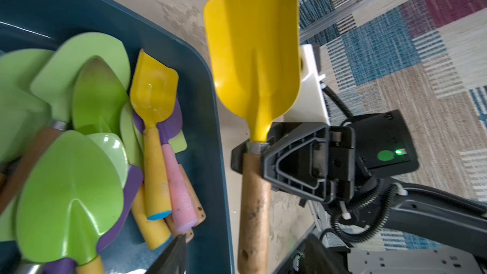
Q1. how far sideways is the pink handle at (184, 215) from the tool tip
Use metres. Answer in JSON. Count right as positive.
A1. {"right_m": -0.073}

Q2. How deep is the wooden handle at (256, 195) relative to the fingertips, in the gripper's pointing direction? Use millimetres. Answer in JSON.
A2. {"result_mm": 29}

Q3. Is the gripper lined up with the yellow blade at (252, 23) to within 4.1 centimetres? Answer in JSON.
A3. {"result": false}

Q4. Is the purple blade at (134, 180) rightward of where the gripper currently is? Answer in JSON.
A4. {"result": false}

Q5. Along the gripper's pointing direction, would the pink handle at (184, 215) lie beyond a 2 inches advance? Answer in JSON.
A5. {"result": true}

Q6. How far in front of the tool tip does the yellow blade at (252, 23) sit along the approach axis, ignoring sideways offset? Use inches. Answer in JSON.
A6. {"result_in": 3.5}

